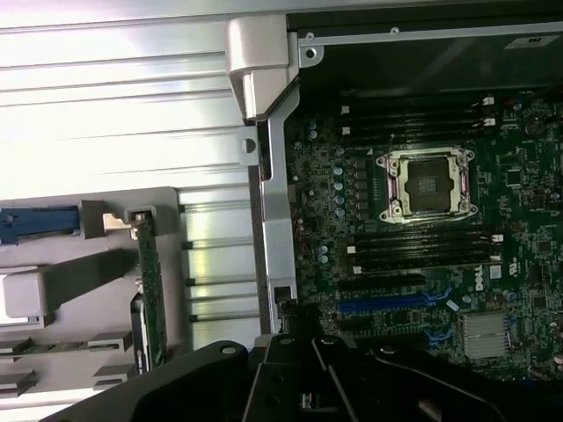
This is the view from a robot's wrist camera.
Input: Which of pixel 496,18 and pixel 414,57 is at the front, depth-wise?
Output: pixel 496,18
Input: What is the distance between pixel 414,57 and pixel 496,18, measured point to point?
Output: roughly 53 millimetres
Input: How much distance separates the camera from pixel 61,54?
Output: roughly 362 millimetres
